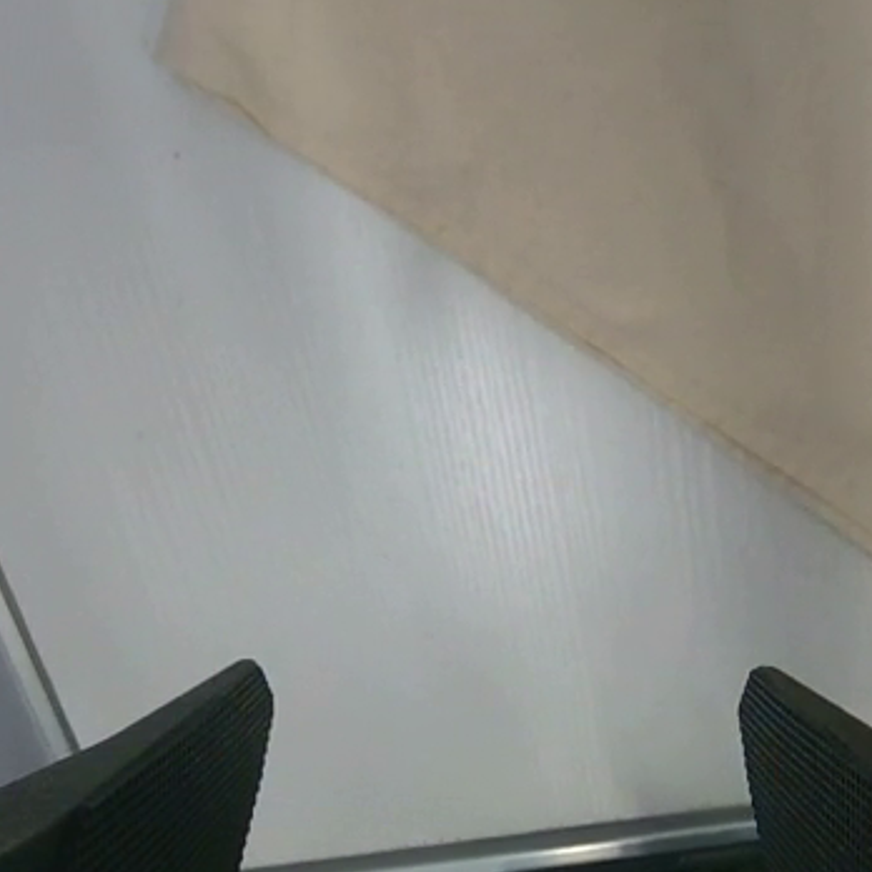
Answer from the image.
The sideways correction needed to align the end effector with the beige cloth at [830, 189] is 10.3 centimeters to the right.
Measured from the camera, the beige cloth is 31.2 centimeters away.
